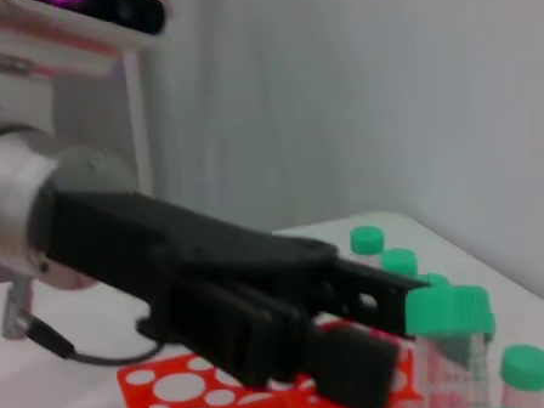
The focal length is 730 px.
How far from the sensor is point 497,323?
1.926 ft

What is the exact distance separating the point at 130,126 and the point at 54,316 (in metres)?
1.104

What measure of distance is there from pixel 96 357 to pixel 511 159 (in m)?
0.377

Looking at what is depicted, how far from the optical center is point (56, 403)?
48.7 centimetres

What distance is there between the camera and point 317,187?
0.970m

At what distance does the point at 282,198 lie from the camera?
1076 millimetres

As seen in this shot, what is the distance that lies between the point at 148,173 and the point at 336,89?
90.6 cm

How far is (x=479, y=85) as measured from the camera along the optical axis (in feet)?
2.137

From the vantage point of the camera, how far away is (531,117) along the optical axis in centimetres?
60.1

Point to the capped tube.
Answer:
[454, 378]

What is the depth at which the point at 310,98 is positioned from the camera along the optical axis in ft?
3.092

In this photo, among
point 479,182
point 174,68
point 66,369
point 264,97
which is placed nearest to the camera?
point 66,369

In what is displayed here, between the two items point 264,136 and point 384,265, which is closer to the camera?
point 384,265

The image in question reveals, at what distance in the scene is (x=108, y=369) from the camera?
52.3 cm

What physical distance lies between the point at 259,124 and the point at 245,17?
0.157 m

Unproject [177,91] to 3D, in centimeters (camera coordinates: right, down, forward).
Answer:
(-18.2, -21.8, 142.6)

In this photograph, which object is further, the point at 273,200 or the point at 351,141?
the point at 273,200

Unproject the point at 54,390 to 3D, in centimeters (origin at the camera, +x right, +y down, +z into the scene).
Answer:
(-14.6, 12.5, 50.0)
